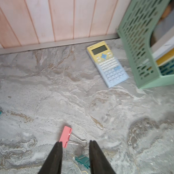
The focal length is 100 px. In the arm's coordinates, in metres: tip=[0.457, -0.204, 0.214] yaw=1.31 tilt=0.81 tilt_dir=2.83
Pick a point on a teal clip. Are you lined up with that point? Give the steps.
Teal clip: at (82, 160)
Spot straight below the gripper: (71, 132)
Error right in the picture ≈ 0.028 m
Error up in the picture ≈ -0.062 m
Picture right, in the arm's axes = (cos(yaw), sin(yaw)) = (cos(1.31), sin(1.31)) = (0.258, 0.966)
Picture up, in the arm's axes = (-sin(yaw), cos(yaw)) = (-0.966, 0.258)
Move = error right × picture right + error up × picture up = 0.028 × (0.258, 0.966) + (-0.062) × (-0.966, 0.258) = (0.067, 0.011) m
New position = tip + move = (0.457, -0.204) + (0.067, 0.011) = (0.524, -0.193) m
Distance to move = √(0.067² + 0.011²) = 0.068 m
Lined up (within 0.02 m)? 0.068 ≥ 0.02, so no
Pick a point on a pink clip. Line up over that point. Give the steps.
Pink clip: at (65, 136)
Spot straight below the gripper: (71, 132)
Error right in the picture ≈ -0.017 m
Error up in the picture ≈ -0.009 m
Picture right, in the arm's axes = (cos(yaw), sin(yaw)) = (cos(1.31), sin(1.31)) = (0.258, 0.966)
Picture up, in the arm's axes = (-sin(yaw), cos(yaw)) = (-0.966, 0.258)
Move = error right × picture right + error up × picture up = -0.017 × (0.258, 0.966) + (-0.009) × (-0.966, 0.258) = (0.004, -0.019) m
New position = tip + move = (0.457, -0.204) + (0.004, -0.019) = (0.461, -0.223) m
Distance to move = √(0.004² + (-0.019)²) = 0.019 m
Lined up already (within 0.02 m)? 0.019 < 0.02, so yes
